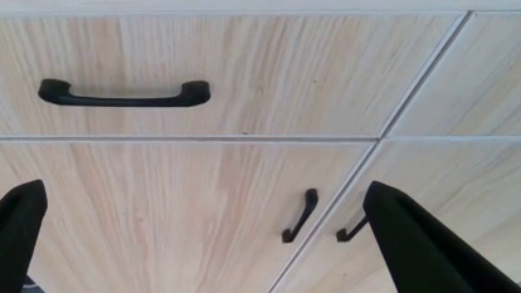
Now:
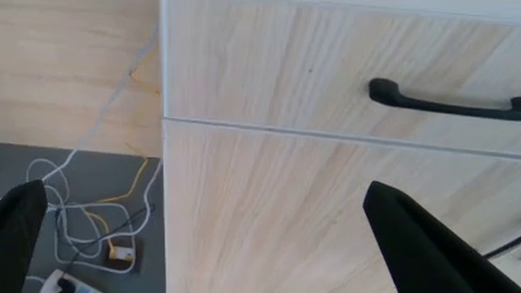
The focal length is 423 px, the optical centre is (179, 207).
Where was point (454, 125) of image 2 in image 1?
[156, 115]
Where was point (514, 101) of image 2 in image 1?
[183, 87]
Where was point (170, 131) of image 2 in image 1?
out of view
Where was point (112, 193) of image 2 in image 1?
hidden
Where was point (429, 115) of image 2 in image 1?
[124, 108]
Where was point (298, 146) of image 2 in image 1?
[37, 151]
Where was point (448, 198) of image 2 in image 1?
[217, 184]
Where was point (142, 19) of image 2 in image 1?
out of view
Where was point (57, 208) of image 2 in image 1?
out of view
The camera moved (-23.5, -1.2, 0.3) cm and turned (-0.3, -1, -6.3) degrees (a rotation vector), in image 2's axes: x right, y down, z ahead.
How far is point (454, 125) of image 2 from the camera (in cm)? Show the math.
In image 1: (156, 115)
Lens distortion: small
Corrected for the turn = (156, 115) rotated by (0.3, 1, 6.3) degrees = (174, 111)
Shift in x = 174 − 454 = -280 px
Pixels from centre = 174 − 179 = -5 px
Depth = (focal length × move right − pixels from centre × move ahead) ÷ shift = (423 × (-23.5) − (-5) × 0.3) ÷ (-280) = (-9940.5 − (-1.5)) ÷ (-280) = -9939 ÷ (-280) = 35.5 cm
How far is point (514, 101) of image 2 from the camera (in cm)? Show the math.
In image 1: (183, 87)
Lens distortion: small
Corrected for the turn = (183, 87) rotated by (0.3, 1, 6.3) degrees = (204, 86)
Shift in x = 204 − 514 = -310 px
Pixels from centre = 204 − 179 = 25 px
Depth = (focal length × move right − pixels from centre × move ahead) ÷ shift = (423 × (-23.5) − 25 × 0.3) ÷ (-310) = (-9940.5 − 7.5) ÷ (-310) = -9948 ÷ (-310) = 32.1 cm
